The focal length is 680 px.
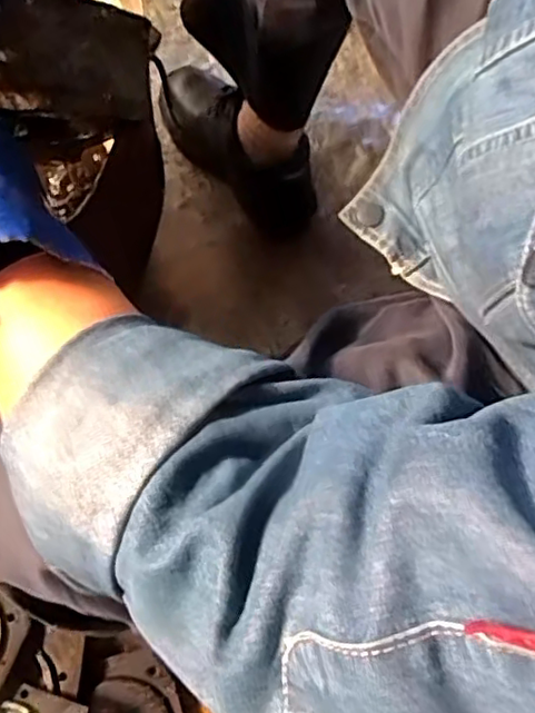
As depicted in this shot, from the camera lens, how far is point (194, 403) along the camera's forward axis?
240mm

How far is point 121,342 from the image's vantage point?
263mm

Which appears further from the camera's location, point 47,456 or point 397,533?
point 47,456

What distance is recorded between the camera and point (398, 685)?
0.512 feet

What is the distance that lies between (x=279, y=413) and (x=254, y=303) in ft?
1.989

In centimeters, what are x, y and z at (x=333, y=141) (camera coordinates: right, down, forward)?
(7.8, -28.4, 97.1)

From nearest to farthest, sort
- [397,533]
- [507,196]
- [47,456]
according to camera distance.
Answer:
1. [397,533]
2. [47,456]
3. [507,196]

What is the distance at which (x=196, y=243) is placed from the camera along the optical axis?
87.3cm

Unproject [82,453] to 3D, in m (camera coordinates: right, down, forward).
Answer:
(-0.066, 0.035, 0.232)

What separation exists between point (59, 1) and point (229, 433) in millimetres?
274

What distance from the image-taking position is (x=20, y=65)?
37.0cm

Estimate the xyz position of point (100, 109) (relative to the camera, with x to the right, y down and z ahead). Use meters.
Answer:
(-0.101, -0.144, 0.403)

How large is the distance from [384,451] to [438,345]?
0.638 ft

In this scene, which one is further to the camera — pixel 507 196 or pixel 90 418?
pixel 507 196

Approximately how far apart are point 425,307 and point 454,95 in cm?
13.2

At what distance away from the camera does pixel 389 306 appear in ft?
1.502

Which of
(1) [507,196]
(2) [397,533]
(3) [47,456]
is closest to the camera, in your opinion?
(2) [397,533]

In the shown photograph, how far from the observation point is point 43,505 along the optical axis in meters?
0.236

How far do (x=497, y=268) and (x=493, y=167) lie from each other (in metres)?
0.049

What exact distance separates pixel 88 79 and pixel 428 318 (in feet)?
0.791

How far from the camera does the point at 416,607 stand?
16.2 cm

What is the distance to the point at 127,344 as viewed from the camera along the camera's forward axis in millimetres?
263
